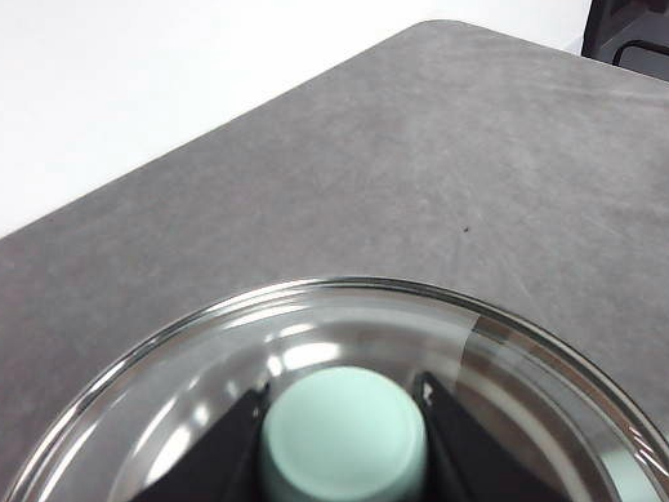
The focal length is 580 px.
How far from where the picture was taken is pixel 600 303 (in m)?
0.426

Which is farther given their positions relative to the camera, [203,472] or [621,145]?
[621,145]

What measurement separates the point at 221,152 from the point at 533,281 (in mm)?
320

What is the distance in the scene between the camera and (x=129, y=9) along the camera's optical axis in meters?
0.489

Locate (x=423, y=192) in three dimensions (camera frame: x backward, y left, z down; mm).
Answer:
(-528, -80, -53)

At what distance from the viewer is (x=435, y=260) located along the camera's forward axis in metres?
0.463

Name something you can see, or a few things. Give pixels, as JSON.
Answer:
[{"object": "glass lid", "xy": [181, 386]}]

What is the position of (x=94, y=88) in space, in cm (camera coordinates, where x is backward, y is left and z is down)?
(-49.7, 20.0, -13.6)

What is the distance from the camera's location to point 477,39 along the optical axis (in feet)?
2.504

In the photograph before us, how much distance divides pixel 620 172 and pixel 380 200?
0.749 feet

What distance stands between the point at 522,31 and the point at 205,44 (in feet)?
2.342

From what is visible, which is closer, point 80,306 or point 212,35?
point 80,306

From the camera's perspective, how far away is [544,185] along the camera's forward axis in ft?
1.743

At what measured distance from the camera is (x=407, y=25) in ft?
2.595

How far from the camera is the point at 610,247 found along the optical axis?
0.469 meters

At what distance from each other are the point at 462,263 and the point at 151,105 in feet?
1.041

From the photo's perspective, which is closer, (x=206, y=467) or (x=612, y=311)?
(x=206, y=467)

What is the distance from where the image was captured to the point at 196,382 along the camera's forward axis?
179 millimetres
